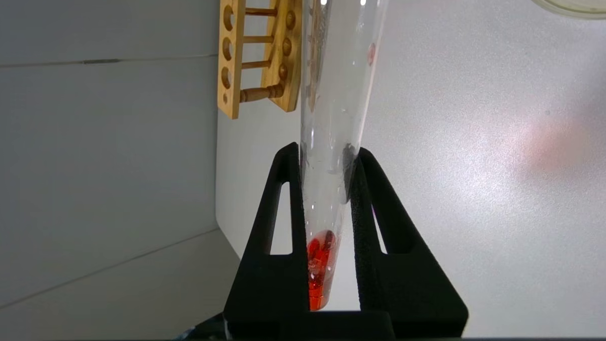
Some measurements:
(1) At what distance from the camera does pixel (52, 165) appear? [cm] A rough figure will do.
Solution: 48 cm.
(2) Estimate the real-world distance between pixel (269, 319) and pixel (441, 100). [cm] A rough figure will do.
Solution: 23 cm.
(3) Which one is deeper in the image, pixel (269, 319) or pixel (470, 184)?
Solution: Pixel (470, 184).
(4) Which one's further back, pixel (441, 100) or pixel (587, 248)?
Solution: Pixel (441, 100).
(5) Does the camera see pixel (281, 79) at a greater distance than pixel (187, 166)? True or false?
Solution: False.
